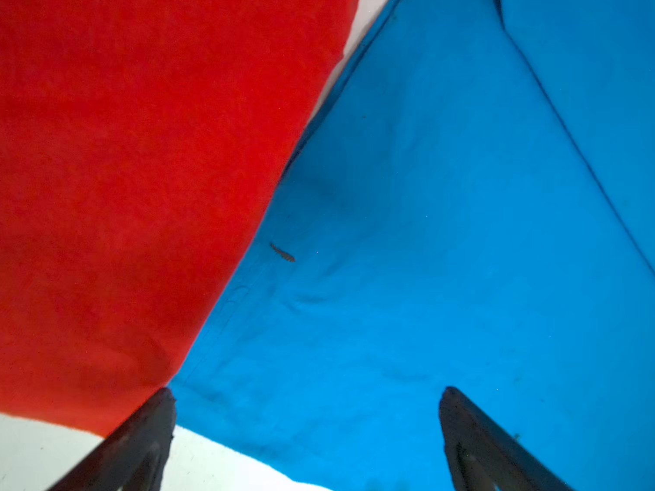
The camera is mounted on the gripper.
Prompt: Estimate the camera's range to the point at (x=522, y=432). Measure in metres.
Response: 0.230 m.

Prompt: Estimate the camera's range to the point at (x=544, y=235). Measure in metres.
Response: 0.200 m.

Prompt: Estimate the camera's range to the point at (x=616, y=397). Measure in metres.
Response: 0.254 m.

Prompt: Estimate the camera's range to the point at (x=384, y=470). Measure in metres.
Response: 0.200 m.

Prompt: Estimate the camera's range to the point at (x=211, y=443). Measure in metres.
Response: 0.162 m.

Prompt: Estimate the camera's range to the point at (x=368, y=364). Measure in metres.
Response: 0.180 m.

